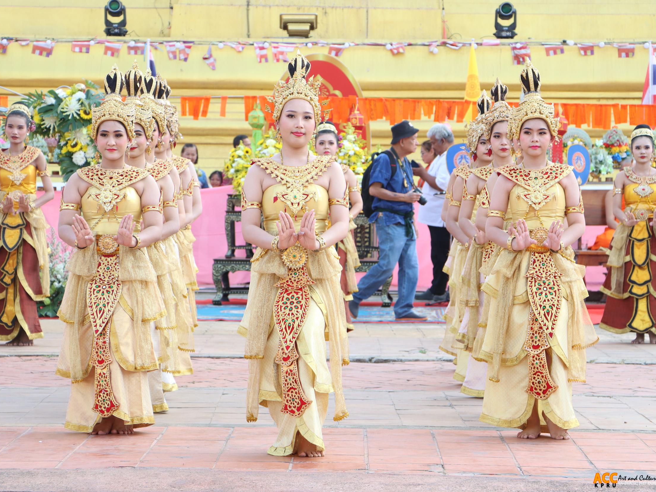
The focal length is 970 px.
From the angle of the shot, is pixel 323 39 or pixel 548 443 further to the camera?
pixel 323 39

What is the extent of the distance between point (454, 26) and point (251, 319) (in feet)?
51.9

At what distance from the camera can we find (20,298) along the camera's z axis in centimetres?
889

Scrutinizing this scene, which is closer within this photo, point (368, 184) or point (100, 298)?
point (100, 298)

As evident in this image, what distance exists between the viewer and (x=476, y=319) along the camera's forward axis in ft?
22.5

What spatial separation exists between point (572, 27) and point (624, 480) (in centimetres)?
1690

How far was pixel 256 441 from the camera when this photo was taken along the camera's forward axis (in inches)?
207

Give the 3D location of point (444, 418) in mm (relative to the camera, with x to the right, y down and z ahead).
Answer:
(719, 1061, 5976)

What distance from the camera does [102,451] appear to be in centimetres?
493

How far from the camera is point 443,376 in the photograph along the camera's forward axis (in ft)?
24.8

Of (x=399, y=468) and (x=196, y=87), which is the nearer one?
(x=399, y=468)

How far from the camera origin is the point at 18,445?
5.05 m

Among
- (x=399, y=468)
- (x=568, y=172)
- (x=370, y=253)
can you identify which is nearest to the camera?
(x=399, y=468)

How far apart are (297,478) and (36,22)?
57.1 ft

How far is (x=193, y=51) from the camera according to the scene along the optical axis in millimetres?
18631

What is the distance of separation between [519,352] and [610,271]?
4.92m

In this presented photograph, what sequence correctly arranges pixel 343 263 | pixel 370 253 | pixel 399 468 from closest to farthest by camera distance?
pixel 399 468, pixel 343 263, pixel 370 253

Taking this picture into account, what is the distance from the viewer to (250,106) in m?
15.6

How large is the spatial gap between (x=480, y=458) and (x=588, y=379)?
9.08 ft

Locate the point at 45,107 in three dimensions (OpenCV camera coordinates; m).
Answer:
(-3.03, -1.48, 10.32)

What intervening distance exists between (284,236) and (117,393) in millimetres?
1362

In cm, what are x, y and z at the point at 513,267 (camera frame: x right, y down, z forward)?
(105, 12, 550)

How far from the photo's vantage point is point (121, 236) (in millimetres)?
5224
